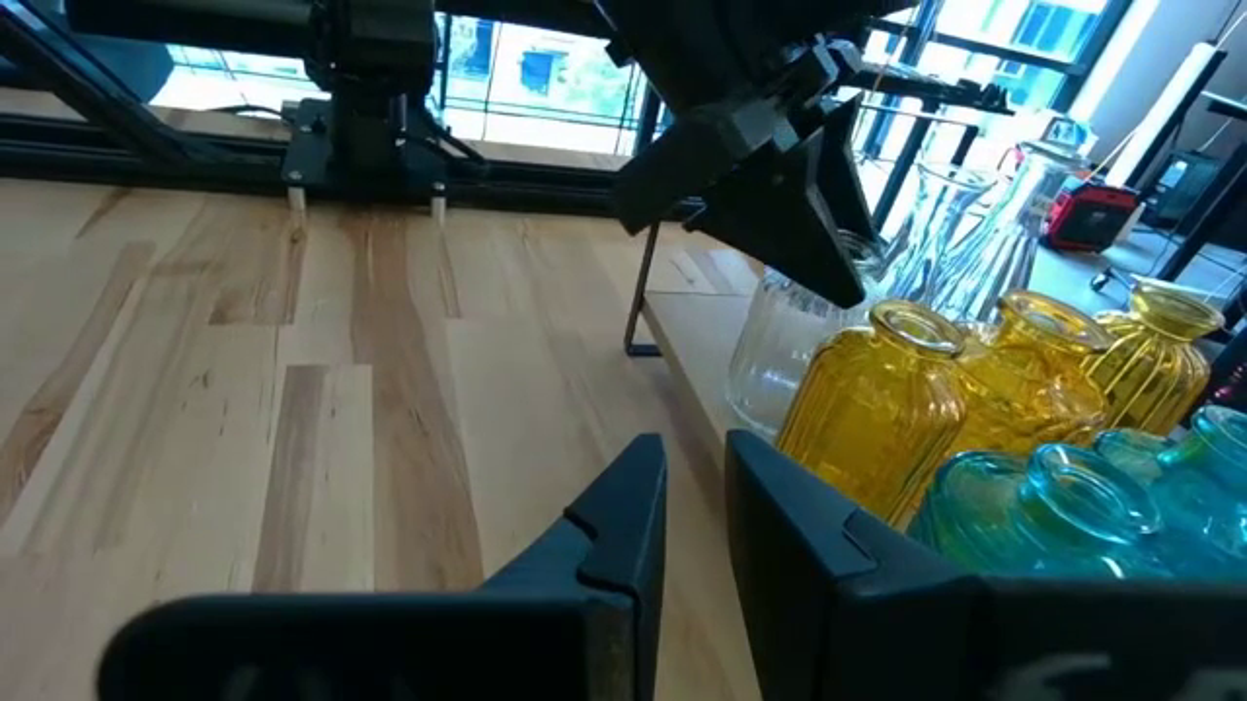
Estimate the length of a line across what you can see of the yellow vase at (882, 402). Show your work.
Real span ≈ 5.6 cm
Endpoints: (811, 365), (951, 439)
Apparent span = sqrt((951 - 811)^2 + (439 - 365)^2) = 158 px
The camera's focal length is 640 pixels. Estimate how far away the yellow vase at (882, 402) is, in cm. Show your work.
Distance = focal length * real span / apparent span = 640 * 5.6 / 158 = 22.7 cm
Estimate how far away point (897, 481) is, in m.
0.23
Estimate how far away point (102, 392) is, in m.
0.30
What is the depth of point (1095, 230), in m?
3.81
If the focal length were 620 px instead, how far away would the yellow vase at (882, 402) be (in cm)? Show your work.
Distance = focal length * real span / apparent span = 620 * 5.6 / 158 = 22.0 cm
